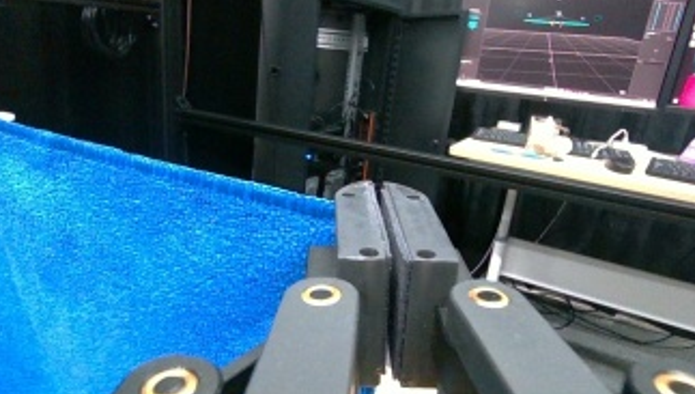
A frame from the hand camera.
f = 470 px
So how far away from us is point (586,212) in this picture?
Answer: About 6.0 feet
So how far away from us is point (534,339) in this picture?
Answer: About 0.2 feet
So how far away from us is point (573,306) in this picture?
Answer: About 6.4 feet
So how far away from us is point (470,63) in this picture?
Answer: About 4.9 feet
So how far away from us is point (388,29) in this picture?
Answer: About 6.4 feet
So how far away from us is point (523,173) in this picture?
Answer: About 3.5 feet
